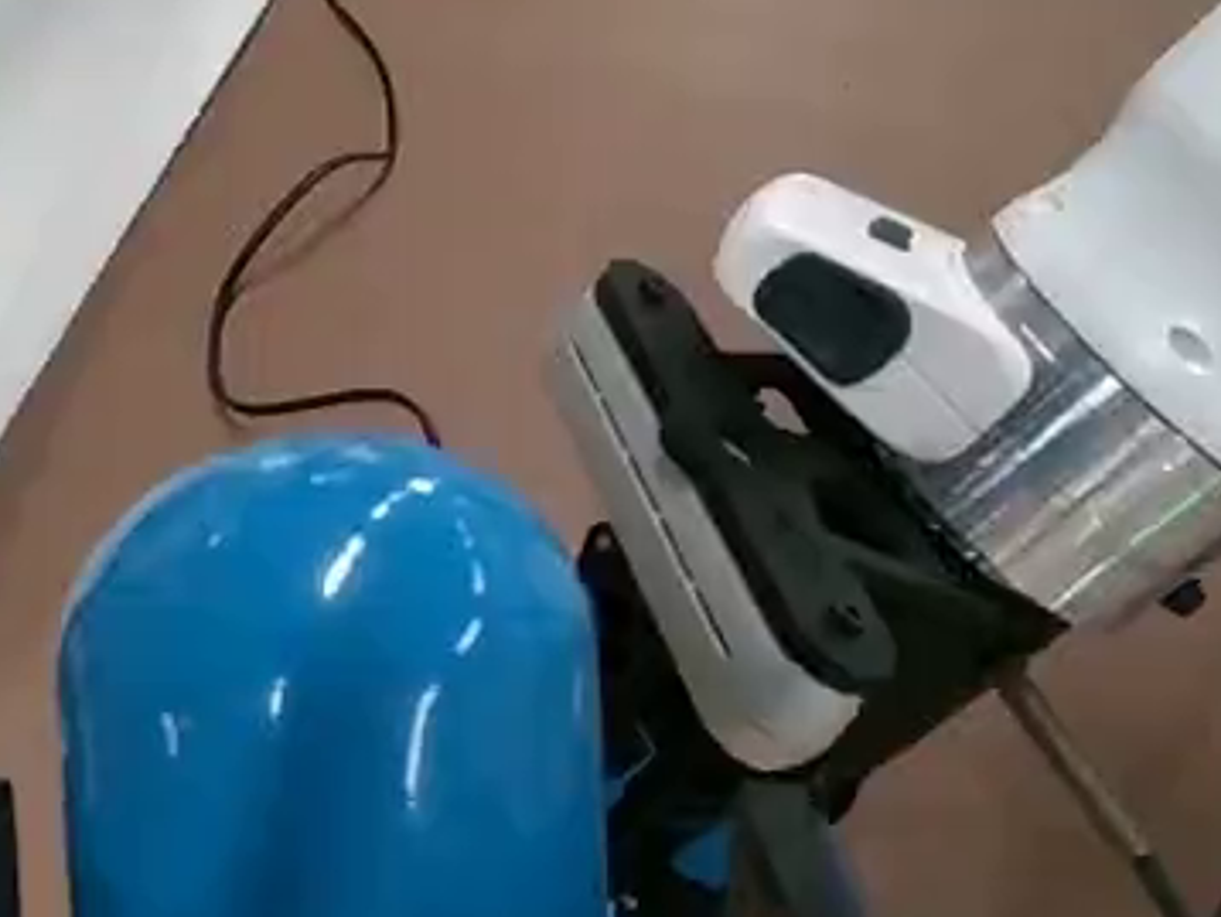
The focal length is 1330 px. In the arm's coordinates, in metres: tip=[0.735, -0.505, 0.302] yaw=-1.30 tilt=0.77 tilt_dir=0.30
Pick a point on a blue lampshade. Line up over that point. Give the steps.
Blue lampshade: pixel (335, 809)
Where the gripper would land: (379, 811)
Error right in the image ~ 0.000 m
Error up in the image ~ -0.012 m
Image right, in the arm's axes = (cos(yaw), sin(yaw)) = (cos(-1.30), sin(-1.30)) = (0.267, -0.964)
Image up, in the arm's axes = (-sin(yaw), cos(yaw)) = (0.964, 0.267)
Move = error right * image right + error up * image up = 0.000 * (0.267, -0.964) + (-0.012) * (0.964, 0.267) = (-0.012, -0.003) m
New position = tip + move = (0.735, -0.505) + (-0.012, -0.003) = (0.723, -0.508) m
Distance to move = sqrt((-0.012)**2 + (-0.003)**2) = 0.012 m
Already lined up (within 0.02 m)? 0.012 < 0.02, so yes
